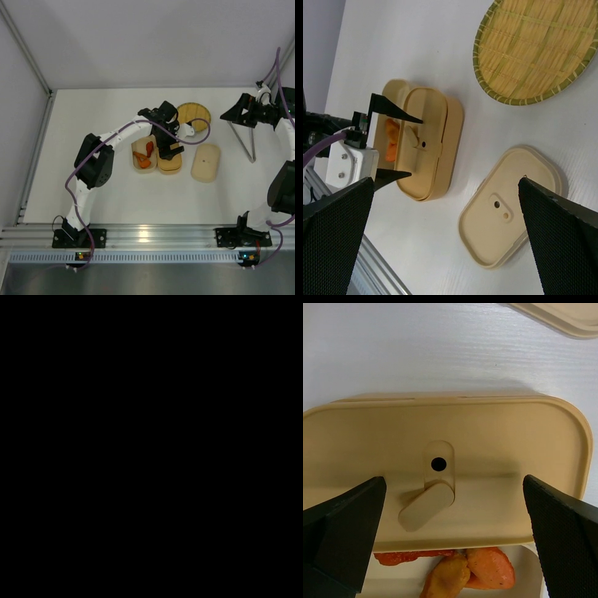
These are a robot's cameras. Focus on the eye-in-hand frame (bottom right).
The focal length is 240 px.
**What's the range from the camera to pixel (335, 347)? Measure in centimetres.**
16.9 centimetres

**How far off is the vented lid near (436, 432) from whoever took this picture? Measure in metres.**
0.143 metres

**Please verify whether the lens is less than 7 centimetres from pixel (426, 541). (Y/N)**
N

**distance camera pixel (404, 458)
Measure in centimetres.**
14.8 centimetres

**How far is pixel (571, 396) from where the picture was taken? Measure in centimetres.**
18.3 centimetres

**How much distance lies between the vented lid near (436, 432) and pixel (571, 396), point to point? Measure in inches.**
4.5 inches

